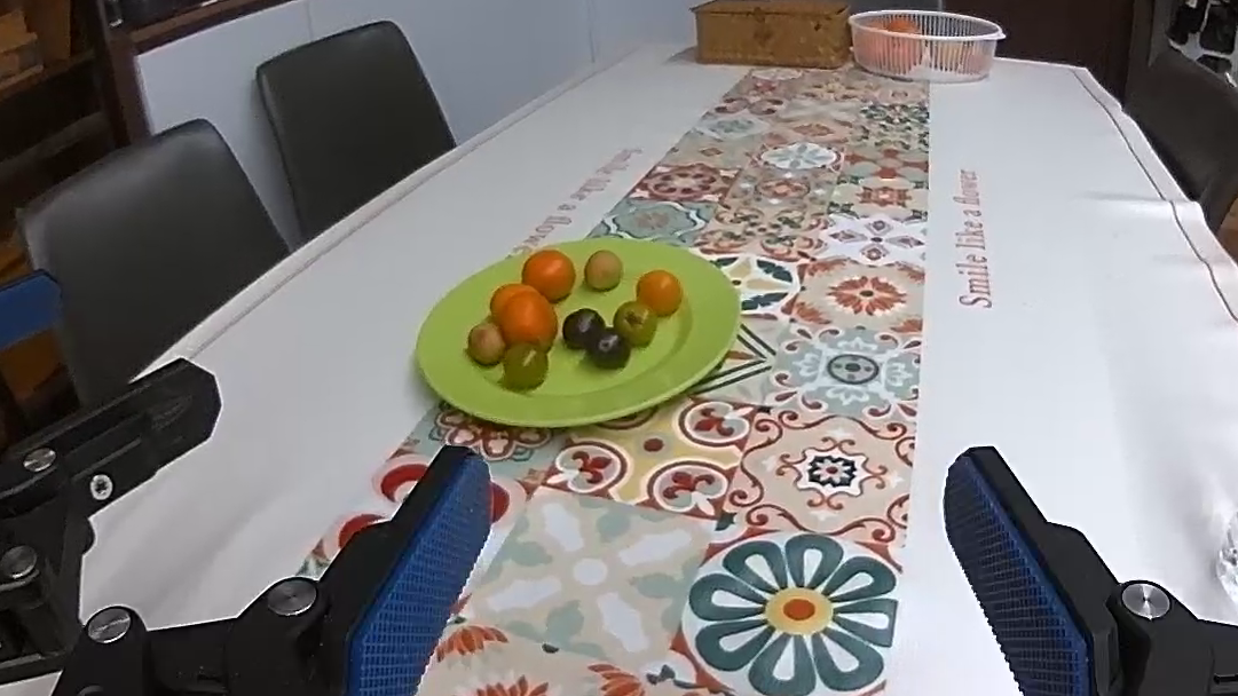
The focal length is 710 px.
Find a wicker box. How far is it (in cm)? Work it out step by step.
Pixel: (774, 34)
Endpoints: (696, 33), (849, 33)
Size in the image = 849 − 696 = 153 px
True size ≈ 26.2 cm
Distance from the camera = focal length × true size / size in the image = 710 × 26.2 / 153 = 121.6 cm
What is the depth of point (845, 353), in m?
0.456
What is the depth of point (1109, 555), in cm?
28.9
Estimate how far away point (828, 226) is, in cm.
62.1
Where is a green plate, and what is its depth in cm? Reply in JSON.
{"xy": [692, 339], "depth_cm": 45.4}
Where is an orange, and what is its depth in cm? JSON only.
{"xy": [545, 271], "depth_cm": 50.5}
